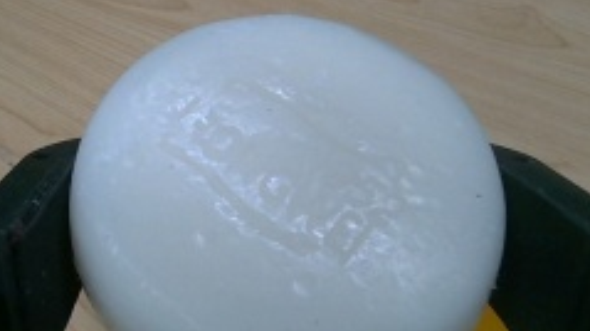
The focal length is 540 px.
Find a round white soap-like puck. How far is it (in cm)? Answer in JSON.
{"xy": [290, 211], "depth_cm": 7.2}
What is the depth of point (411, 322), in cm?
6.7
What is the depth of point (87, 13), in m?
0.28
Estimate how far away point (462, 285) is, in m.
0.07
